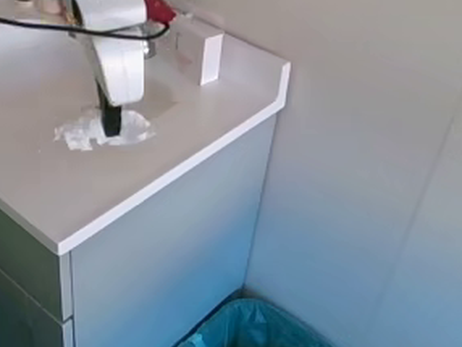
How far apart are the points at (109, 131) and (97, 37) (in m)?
0.18
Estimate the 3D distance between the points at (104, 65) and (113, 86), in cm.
2.5
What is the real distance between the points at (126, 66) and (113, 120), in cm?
14.2
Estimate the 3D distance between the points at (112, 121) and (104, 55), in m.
0.15
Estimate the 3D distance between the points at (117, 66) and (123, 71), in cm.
0.8
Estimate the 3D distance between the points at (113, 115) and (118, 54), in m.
0.14
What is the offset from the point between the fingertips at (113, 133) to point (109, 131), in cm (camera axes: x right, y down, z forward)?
-0.5, -0.2, -1.3
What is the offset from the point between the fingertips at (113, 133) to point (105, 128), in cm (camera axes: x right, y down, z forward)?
-0.9, -0.6, -1.8
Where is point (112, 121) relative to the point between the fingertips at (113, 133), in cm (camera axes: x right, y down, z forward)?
-0.1, -1.4, -2.2
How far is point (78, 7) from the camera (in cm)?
62.0
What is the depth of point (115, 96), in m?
0.64
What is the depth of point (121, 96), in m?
0.64
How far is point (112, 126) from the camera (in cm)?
76.7
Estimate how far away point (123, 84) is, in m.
0.64
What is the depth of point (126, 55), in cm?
62.5
